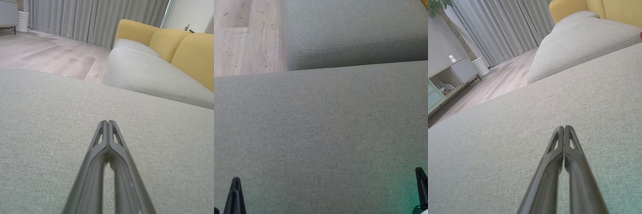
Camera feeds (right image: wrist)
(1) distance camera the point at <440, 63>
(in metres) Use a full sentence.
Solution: The distance between the lens and the point at <440, 63> is 2.867 m.
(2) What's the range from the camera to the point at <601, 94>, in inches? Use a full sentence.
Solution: The point at <601, 94> lies at roughly 8.7 in from the camera.
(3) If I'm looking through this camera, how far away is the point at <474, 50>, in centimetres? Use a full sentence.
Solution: From the lens, the point at <474, 50> is about 361.0 cm away.
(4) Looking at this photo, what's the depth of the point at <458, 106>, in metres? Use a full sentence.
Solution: The point at <458, 106> is at a depth of 2.303 m.
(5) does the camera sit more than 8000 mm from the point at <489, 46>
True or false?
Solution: false
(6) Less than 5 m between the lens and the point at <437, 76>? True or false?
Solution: true
